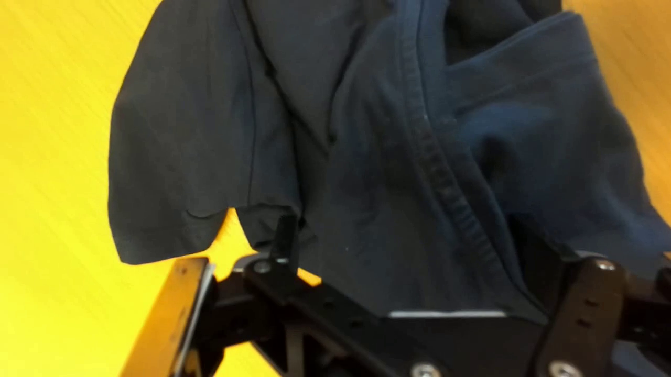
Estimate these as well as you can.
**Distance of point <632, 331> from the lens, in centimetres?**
approx. 10.9 centimetres

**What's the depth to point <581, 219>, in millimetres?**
approx. 171 millimetres

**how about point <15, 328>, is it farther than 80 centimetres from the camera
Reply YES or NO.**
NO

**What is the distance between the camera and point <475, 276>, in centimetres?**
approx. 16.4 centimetres

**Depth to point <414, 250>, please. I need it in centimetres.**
approx. 17.5 centimetres

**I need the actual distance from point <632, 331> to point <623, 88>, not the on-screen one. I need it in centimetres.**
approx. 13.3 centimetres

